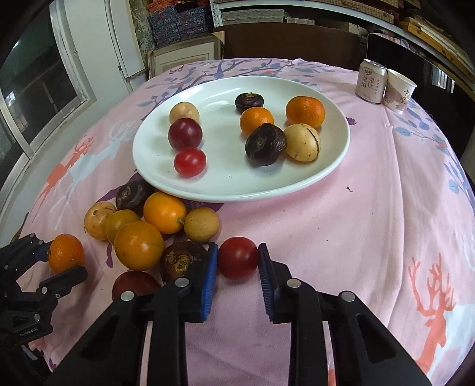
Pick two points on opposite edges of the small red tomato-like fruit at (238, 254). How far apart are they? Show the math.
Physical span ≈ 3.1 cm
Edge pixels: (237, 281), (239, 236)
Apparent span = sqrt((239 - 237)^2 + (281 - 236)^2) = 45 px
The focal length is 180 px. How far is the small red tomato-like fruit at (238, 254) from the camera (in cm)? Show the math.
Distance from the camera = focal length * physical span / apparent span = 180 * 3.1 / 45 = 12.4 cm
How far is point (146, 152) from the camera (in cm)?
18.5
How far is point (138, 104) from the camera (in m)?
0.338
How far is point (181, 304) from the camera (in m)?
0.068
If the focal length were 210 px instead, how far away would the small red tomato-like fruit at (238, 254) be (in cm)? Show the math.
Distance from the camera = focal length * physical span / apparent span = 210 * 3.1 / 45 = 14.5 cm
